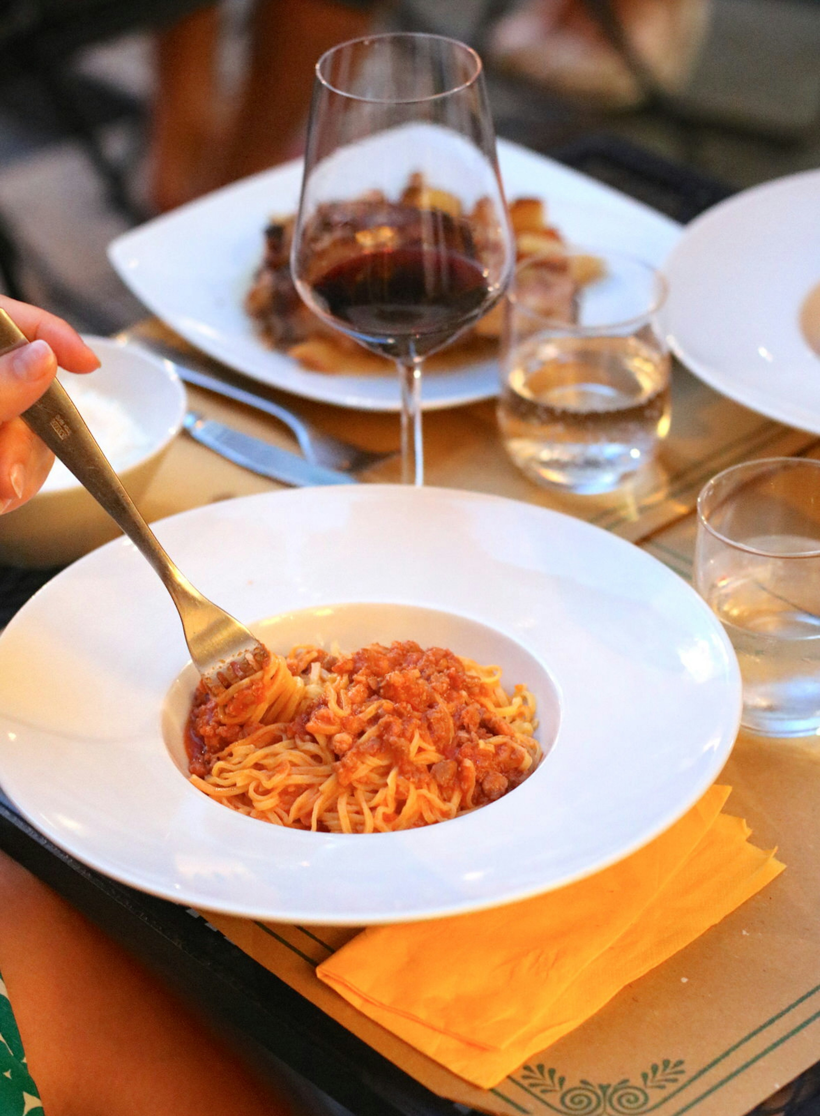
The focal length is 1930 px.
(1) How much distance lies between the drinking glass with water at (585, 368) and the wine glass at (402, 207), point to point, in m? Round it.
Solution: Roughly 0.13 m
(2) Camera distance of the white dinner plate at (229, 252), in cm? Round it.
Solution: Roughly 103 cm
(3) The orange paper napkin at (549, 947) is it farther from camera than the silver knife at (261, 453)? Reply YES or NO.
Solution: NO
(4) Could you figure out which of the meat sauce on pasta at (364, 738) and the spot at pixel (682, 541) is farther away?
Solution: The spot at pixel (682, 541)
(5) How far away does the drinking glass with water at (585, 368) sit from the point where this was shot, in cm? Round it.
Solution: Roughly 88 cm
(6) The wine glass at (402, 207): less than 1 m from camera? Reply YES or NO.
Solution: YES
